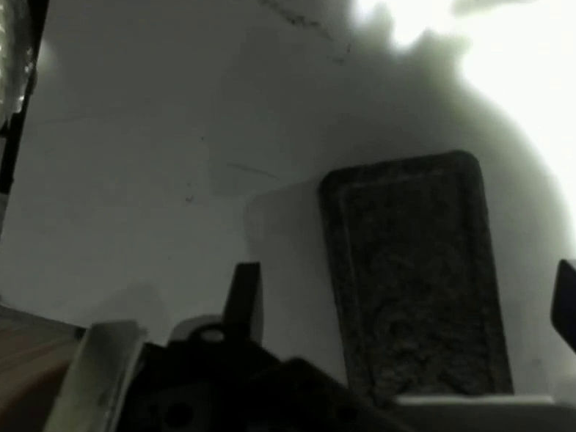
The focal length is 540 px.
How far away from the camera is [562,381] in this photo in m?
0.183

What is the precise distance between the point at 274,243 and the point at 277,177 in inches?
0.95

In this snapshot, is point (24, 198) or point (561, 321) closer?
point (561, 321)

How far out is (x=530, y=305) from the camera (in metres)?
0.185

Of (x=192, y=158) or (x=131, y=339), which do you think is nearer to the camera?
(x=131, y=339)

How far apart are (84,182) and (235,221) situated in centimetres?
6.0

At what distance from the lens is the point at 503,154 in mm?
188

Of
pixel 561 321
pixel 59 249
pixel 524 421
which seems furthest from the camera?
pixel 59 249

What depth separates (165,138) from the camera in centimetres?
20.4

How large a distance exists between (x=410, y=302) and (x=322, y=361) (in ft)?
0.137

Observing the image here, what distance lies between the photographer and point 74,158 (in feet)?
0.687

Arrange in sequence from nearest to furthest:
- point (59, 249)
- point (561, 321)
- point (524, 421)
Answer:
point (524, 421), point (561, 321), point (59, 249)

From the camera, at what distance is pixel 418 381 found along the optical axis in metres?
0.173

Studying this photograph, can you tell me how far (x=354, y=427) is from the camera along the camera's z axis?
0.080m

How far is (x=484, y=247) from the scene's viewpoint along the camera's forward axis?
17.3 centimetres

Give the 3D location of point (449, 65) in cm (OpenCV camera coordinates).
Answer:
(5.8, -5.4, 19.2)

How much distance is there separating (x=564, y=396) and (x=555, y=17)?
0.133m

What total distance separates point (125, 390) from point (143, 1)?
0.160 metres

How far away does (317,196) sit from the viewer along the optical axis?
19.6 centimetres

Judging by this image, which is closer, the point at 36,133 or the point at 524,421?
the point at 524,421

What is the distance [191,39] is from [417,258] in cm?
11.6

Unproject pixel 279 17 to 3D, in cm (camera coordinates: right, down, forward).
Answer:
(-0.3, -7.3, 20.0)

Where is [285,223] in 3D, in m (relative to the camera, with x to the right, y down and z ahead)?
(-0.001, 0.003, 0.197)
